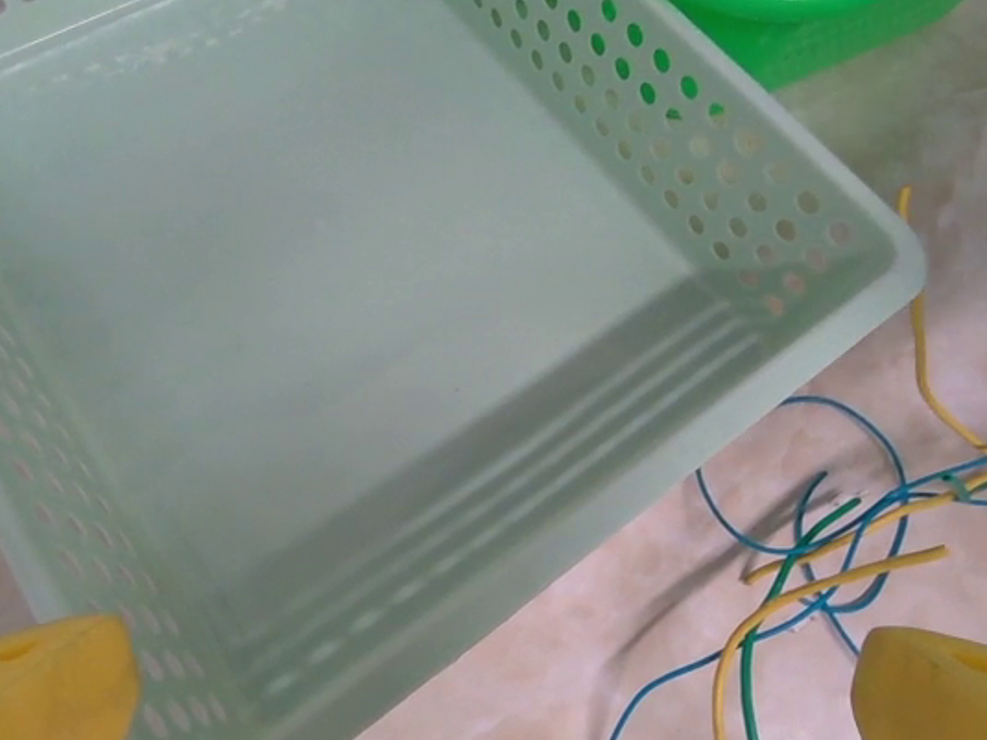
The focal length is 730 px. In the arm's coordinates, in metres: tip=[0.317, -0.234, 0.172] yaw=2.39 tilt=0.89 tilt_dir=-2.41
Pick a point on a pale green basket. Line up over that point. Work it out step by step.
Pale green basket: at (797, 296)
Spot straight below the gripper: (442, 697)
Error right in the picture: about 0.123 m
Error up in the picture: about 0.134 m
Picture right, in the arm's axes = (cos(yaw), sin(yaw)) = (cos(2.39), sin(2.39)) = (-0.731, 0.683)
Picture up, in the arm's axes = (-sin(yaw), cos(yaw)) = (-0.683, -0.731)
Move = error right * picture right + error up * picture up = 0.123 * (-0.731, 0.683) + 0.134 * (-0.683, -0.731) = (-0.181, -0.014) m
New position = tip + move = (0.317, -0.234) + (-0.181, -0.014) = (0.136, -0.248) m
Distance to move = sqrt((-0.181)^2 + (-0.014)^2) = 0.182 m
Lined up already (within 0.02 m)? 0.182 >= 0.02, so no
